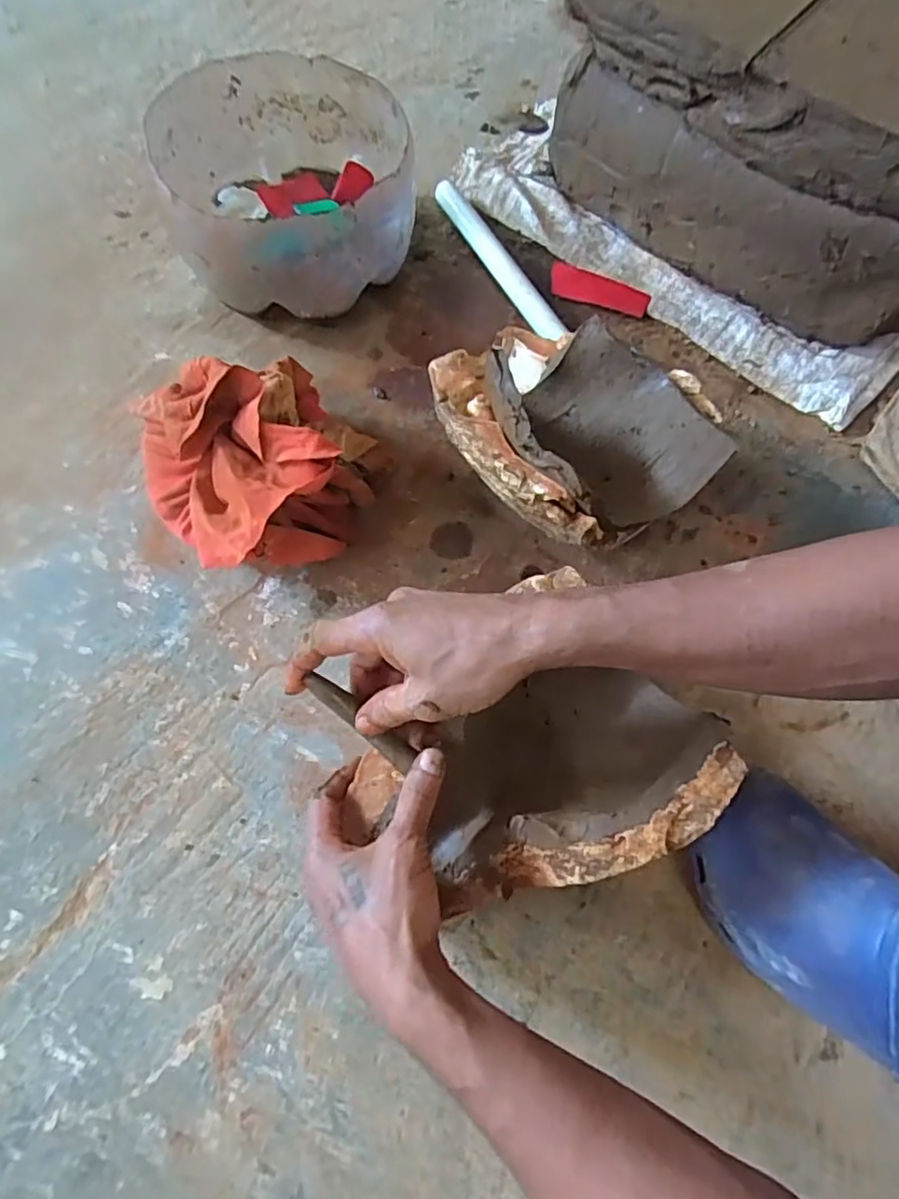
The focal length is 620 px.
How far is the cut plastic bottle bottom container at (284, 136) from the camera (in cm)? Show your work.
Opposite edges: (149, 163), (415, 163)
True span ≈ 26.6 cm
Apparent span = 415 - 149 = 266 px
Distance from the camera = focal length · true span / apparent span = 620 · 26.6 / 266 = 62.0 cm
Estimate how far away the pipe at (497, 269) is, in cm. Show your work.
Opposite edges: (438, 184), (558, 341)
True span ≈ 21.4 cm
Apparent span = √((558 - 438)² + (341 - 184)²) = 198 px
Distance from the camera = focal length · true span / apparent span = 620 · 21.4 / 198 = 67.0 cm
